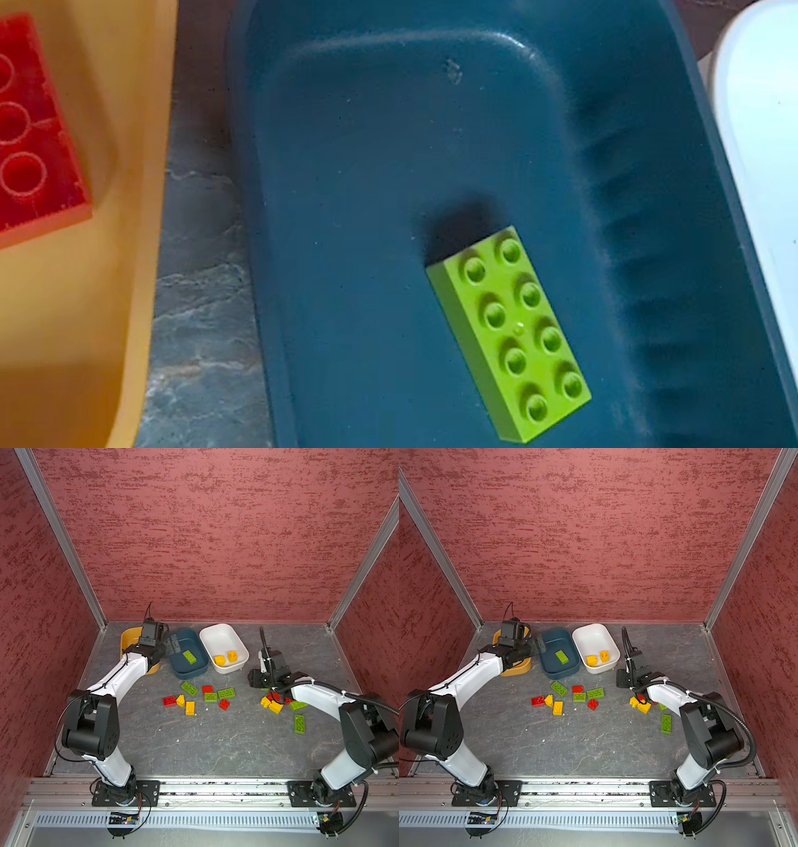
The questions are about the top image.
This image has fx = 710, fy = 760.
Tell me how far into the scene the dark blue tub located at (353,70) sits, measured from the camera.
[a] 0.279m
[b] 0.191m
a
teleop here, will the green lego located at (511,334) fit between the pads at 0.07m open?
[a] No
[b] Yes
b
How far away from the viewer does the green lego located at (511,334) sit?
[a] 0.118m
[b] 0.249m
b
